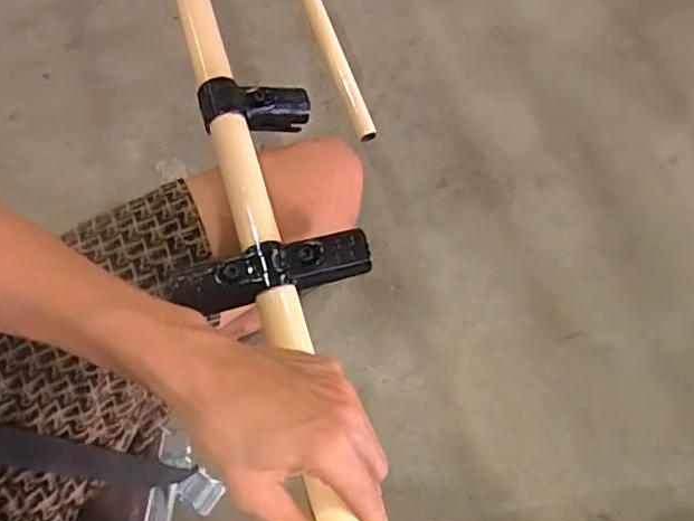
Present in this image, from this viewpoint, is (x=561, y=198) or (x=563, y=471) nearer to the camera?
(x=563, y=471)

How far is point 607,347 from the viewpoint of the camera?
39.94 inches

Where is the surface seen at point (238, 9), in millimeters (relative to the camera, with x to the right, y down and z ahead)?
(-186, -428, 1090)

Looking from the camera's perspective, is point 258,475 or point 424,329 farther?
point 424,329

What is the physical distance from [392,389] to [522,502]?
0.220 metres

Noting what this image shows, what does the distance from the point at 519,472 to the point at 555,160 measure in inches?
19.13

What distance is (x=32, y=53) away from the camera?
101.3cm

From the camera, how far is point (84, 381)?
425 mm

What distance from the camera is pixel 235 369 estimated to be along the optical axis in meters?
0.339

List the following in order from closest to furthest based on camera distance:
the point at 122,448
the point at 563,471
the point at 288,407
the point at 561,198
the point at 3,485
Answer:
1. the point at 288,407
2. the point at 3,485
3. the point at 122,448
4. the point at 563,471
5. the point at 561,198

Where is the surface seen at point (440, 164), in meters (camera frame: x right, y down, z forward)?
(0.146, -0.153, 1.067)

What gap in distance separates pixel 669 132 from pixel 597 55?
175mm

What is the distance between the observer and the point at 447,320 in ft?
3.231

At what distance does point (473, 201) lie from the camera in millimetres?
1062

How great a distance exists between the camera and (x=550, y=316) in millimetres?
1020

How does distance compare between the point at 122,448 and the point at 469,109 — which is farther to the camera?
the point at 469,109

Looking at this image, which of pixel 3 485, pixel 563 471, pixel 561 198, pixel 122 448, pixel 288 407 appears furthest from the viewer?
pixel 561 198

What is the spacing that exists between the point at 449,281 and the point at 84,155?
601 millimetres

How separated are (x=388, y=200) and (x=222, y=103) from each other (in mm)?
574

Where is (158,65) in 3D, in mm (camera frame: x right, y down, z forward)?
(-312, -322, 1041)

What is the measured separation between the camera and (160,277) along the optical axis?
432 mm

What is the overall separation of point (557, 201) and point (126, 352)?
2.883 ft

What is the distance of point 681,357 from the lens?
1.026 metres
